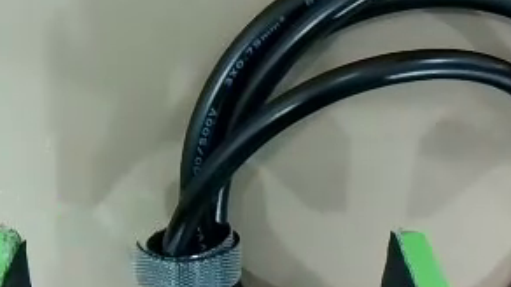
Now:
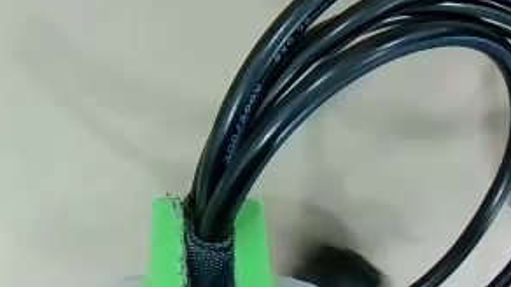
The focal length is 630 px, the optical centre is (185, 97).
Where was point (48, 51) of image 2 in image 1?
[3, 139]
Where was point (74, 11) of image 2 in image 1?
[37, 87]
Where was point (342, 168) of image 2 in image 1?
out of view
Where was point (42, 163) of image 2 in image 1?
hidden
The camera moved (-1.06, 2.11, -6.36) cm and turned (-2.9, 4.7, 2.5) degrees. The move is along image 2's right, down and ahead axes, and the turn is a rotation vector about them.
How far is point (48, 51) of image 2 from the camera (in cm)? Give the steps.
Same point in image 1: (3, 139)
Lens distortion: small
Corrected for the turn = (3, 139) rotated by (2.9, -4.7, -2.5) degrees = (-53, 117)
Parallax in x = -53 - 48 = -101 px
Pixels from centre = -53 - 185 = -238 px
Depth = (focal length × move right - pixels from centre × move ahead) / parallax = (630 × (-1.06) - (-238) × (-6.36)) / (-101) = (-667.8 - 1513.68) / (-101) = -2181.48 / (-101) = 21.6 cm
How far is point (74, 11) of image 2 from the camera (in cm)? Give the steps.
Same point in image 1: (37, 87)
Lens distortion: small
Corrected for the turn = (37, 87) rotated by (2.9, -4.7, -2.5) degrees = (-20, 62)
Parallax in x = -20 - 74 = -94 px
Pixels from centre = -20 - 185 = -205 px
Depth = (focal length × move right - pixels from centre × move ahead) / parallax = (630 × (-1.06) - (-205) × (-6.36)) / (-94) = (-667.8 - 1303.8) / (-94) = -1971.6 / (-94) = 21.0 cm
